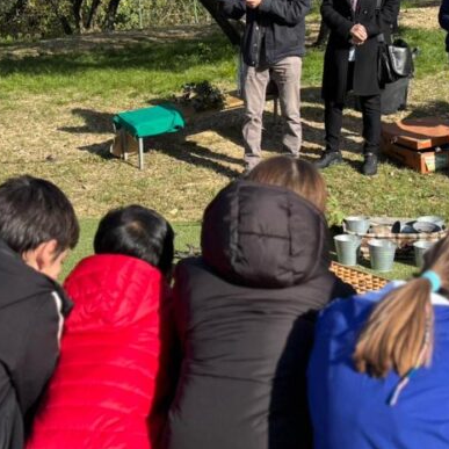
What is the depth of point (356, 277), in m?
4.590
